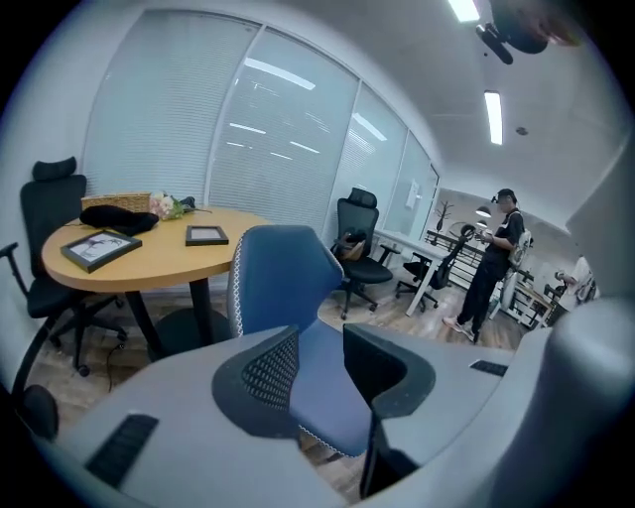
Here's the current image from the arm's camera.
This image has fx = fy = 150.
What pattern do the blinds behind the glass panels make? Thin horizontal lines
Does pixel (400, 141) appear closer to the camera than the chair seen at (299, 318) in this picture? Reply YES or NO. NO.
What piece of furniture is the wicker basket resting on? The round table
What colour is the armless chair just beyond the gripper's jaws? Blue
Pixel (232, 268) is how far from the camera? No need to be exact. Approx. 0.3 meters.
